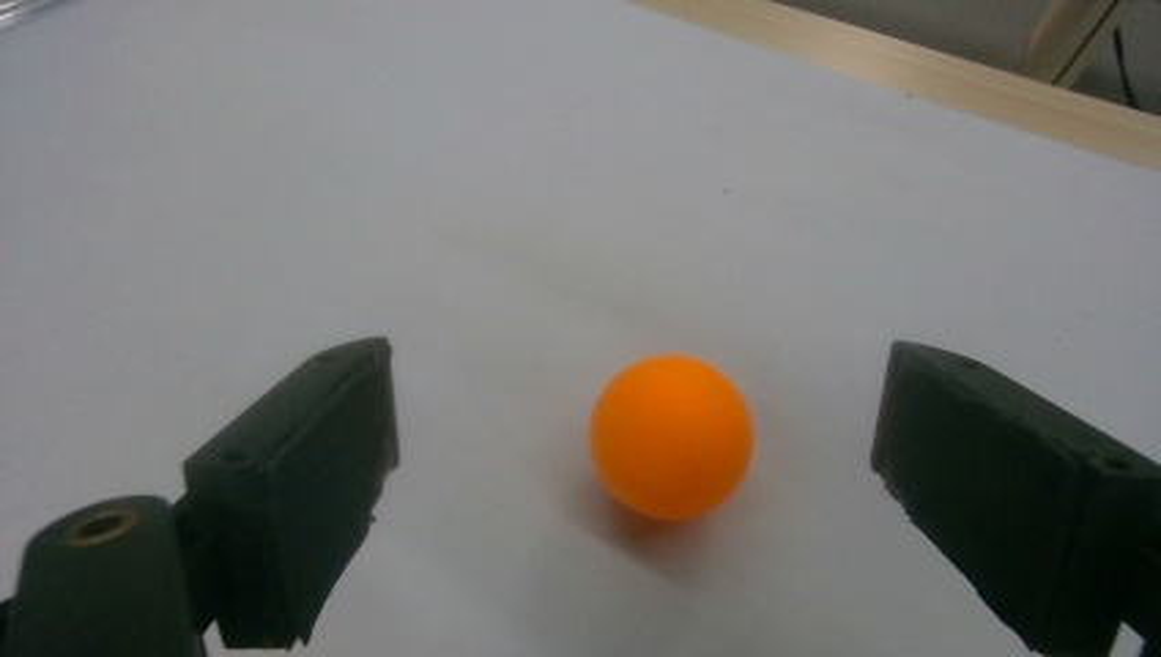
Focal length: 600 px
[INFO] width across the ball (m): 0.040
